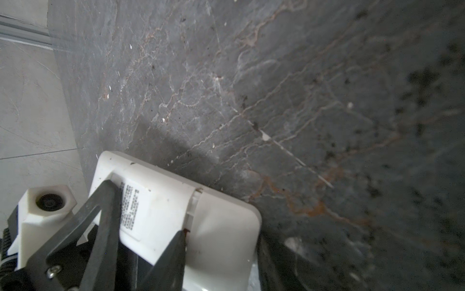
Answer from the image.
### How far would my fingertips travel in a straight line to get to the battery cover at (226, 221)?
1.9 cm from the fingertips.

